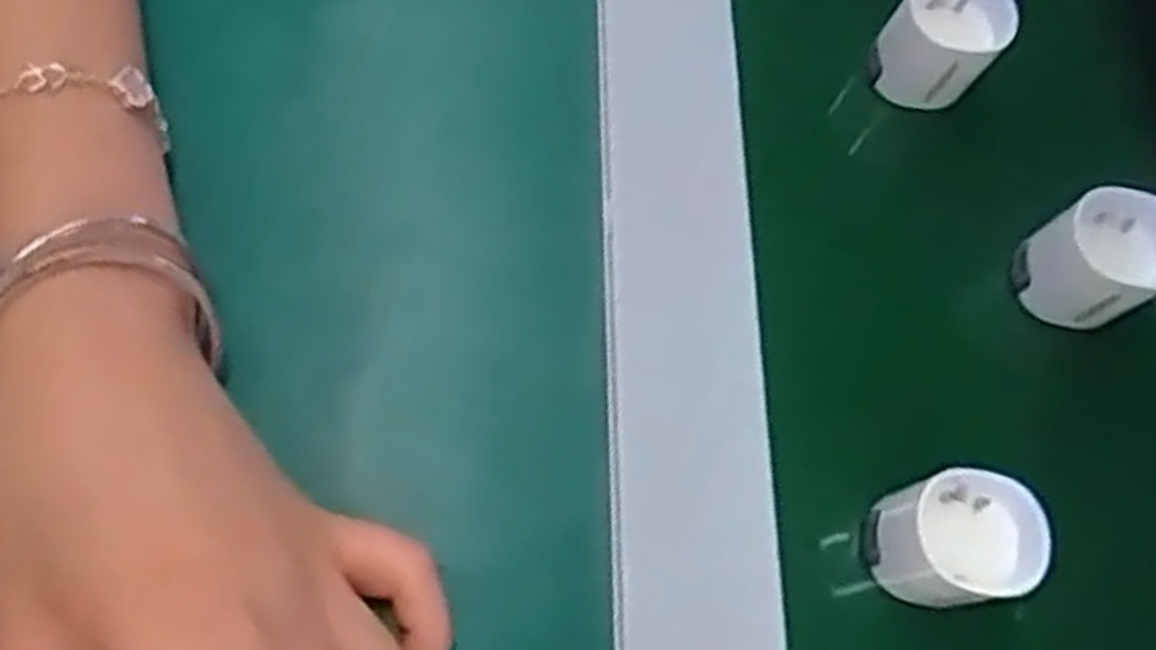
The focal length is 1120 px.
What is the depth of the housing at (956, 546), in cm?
27.6
